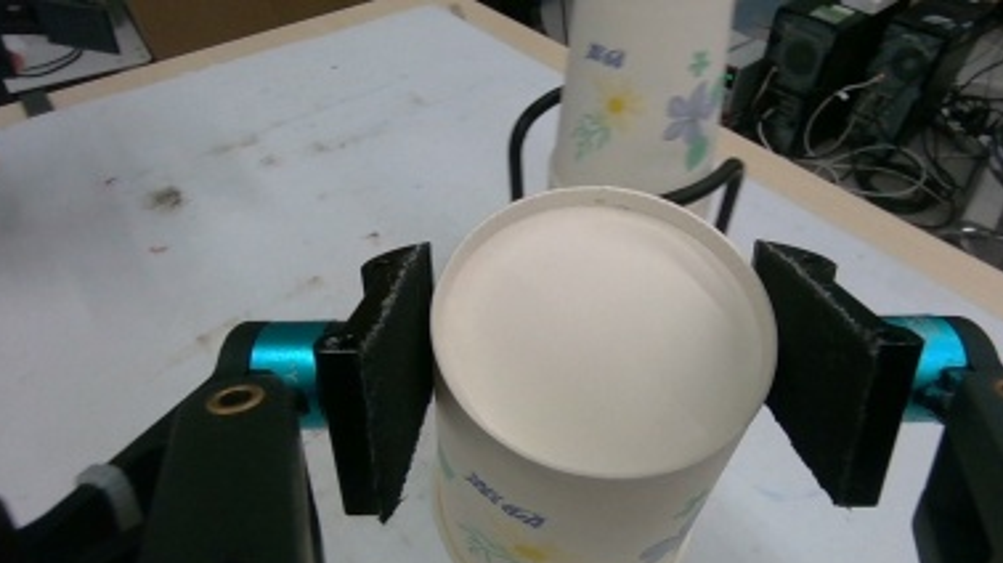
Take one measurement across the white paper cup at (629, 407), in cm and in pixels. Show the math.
True size ≈ 5.1 cm
Endpoints: (436, 407), (760, 407)
Apparent size = 760 − 436 = 324 px
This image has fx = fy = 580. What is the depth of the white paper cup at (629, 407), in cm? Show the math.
Distance from the camera = focal length × true size ÷ apparent size = 580 × 5.1 ÷ 324 = 9.1 cm
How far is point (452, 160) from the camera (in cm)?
43.7
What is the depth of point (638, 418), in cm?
8.5
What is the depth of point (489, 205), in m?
0.402
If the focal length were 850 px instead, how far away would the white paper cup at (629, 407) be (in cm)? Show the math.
Distance from the camera = focal length × true size ÷ apparent size = 850 × 5.1 ÷ 324 = 13.4 cm
